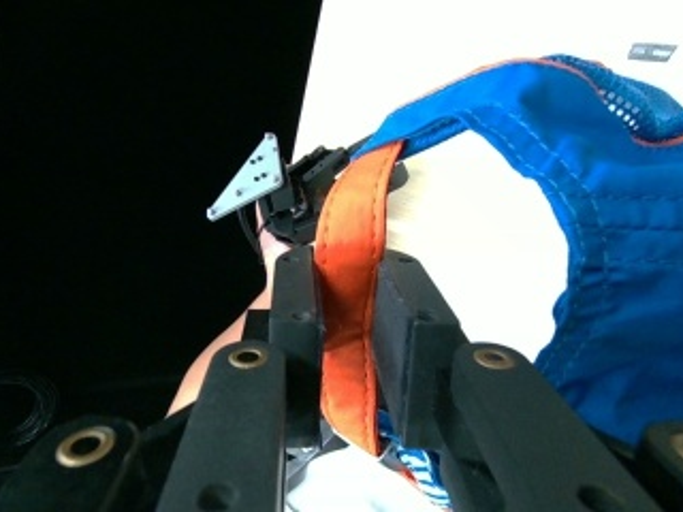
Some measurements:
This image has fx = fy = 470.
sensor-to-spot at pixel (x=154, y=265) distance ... 127.8 cm
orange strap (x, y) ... (x=351, y=240)
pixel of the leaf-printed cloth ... not found
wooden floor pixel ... not in the image
